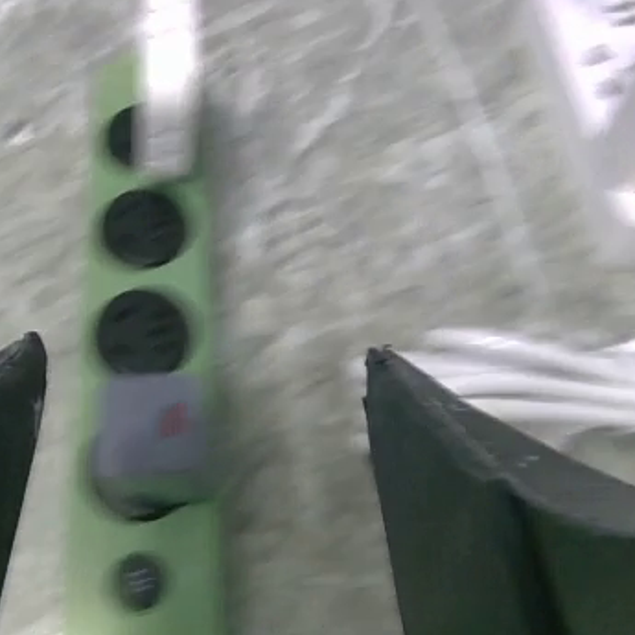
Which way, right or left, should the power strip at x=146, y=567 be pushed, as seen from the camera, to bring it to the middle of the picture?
Right.
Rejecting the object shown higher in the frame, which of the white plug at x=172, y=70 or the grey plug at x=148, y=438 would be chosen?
The grey plug.
